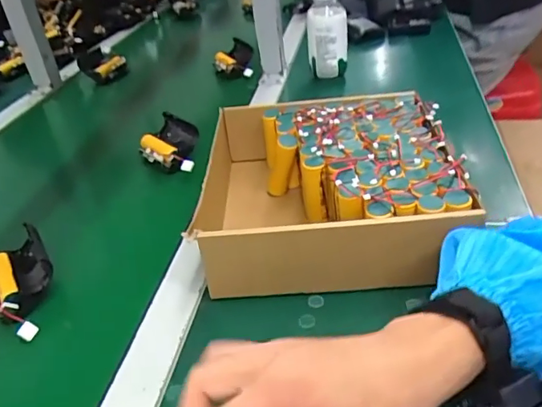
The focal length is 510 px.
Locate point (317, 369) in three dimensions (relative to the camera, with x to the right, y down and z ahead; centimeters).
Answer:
(2.2, 7.8, 24.0)

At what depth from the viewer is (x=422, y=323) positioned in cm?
28.0

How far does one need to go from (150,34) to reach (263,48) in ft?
1.69

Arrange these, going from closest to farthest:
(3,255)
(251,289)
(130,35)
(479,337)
1. (479,337)
2. (251,289)
3. (3,255)
4. (130,35)

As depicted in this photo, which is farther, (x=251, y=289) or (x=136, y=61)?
(x=136, y=61)

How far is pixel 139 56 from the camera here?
4.632 ft

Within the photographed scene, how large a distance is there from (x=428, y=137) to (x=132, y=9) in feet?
3.53

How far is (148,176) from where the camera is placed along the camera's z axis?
646 millimetres

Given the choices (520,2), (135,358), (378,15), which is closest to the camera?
(135,358)

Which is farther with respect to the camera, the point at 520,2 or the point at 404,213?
the point at 520,2

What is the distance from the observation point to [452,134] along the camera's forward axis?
2.039ft

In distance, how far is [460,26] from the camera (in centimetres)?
114.6

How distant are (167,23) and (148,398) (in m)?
1.19

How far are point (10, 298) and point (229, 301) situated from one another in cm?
19.2

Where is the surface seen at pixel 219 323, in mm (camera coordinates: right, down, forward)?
(-43, 99, 421)

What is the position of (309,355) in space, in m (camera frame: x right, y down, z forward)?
(0.019, 0.074, 0.247)

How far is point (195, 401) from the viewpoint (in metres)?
0.26

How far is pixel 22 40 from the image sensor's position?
0.95m

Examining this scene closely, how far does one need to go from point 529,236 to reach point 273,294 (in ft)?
0.67

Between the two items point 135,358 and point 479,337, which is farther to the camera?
point 135,358

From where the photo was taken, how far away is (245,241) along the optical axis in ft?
1.31

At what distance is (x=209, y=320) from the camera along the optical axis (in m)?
0.42

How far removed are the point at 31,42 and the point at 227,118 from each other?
55.2 cm
